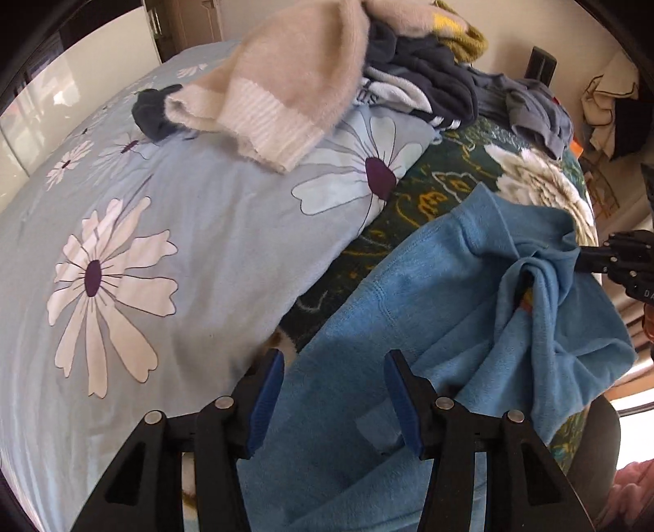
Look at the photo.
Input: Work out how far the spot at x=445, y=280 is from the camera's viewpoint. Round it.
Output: About 6 inches.
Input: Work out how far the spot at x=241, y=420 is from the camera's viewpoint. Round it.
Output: About 3 inches.
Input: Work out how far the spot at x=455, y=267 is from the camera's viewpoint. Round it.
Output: About 6 inches.
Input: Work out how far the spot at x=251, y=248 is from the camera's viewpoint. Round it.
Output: About 6 inches.
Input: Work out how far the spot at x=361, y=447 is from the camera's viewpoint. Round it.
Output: About 5 inches.
